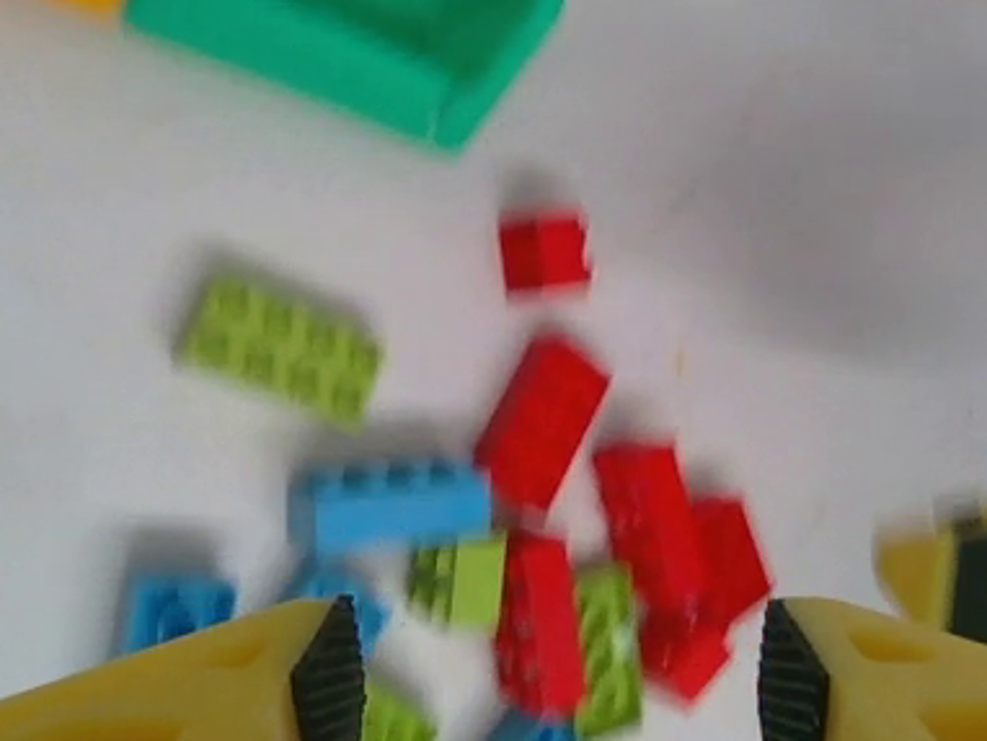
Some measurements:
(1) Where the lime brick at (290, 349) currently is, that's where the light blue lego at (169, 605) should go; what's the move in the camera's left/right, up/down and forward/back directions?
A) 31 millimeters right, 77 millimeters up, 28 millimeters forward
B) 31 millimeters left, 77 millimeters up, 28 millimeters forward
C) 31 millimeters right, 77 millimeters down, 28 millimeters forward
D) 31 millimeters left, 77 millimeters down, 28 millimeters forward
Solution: A
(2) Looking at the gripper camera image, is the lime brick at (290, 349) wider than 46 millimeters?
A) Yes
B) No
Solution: B
